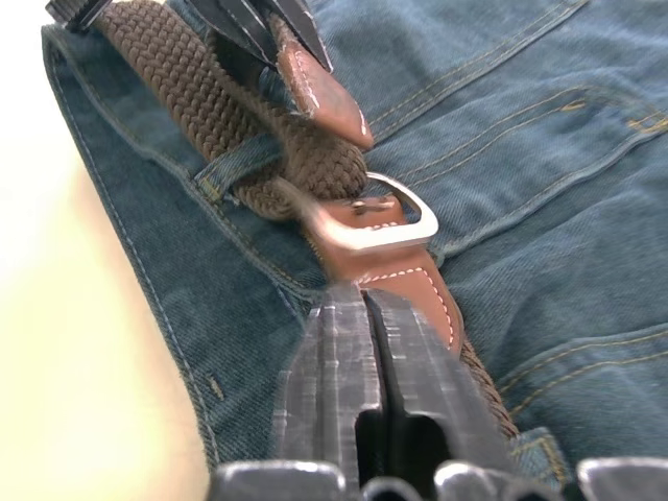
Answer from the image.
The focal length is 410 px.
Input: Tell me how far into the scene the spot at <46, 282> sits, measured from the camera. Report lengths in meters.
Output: Estimated at 0.143 m.
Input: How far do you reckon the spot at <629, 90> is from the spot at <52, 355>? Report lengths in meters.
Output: approx 0.248 m
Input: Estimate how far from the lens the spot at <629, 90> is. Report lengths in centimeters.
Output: Maybe 17.7 cm.
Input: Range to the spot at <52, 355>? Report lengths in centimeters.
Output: 13.0 cm or so.
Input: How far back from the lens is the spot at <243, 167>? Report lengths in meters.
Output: Close to 0.147 m.
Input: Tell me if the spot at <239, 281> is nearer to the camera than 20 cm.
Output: Yep.
